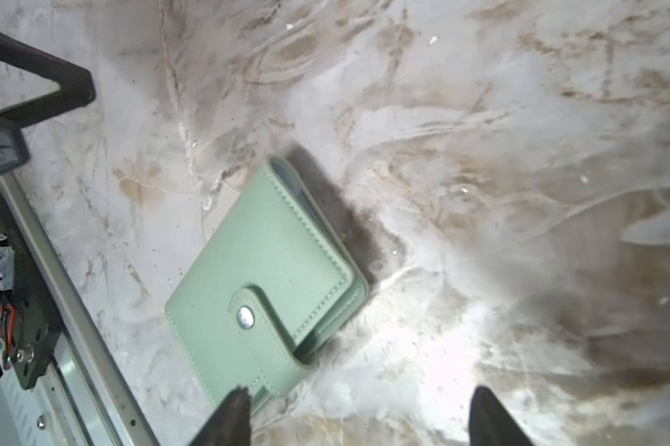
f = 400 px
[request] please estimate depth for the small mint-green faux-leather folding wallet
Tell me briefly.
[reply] Depth: 17.7 centimeters.
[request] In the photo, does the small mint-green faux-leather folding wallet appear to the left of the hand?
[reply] yes
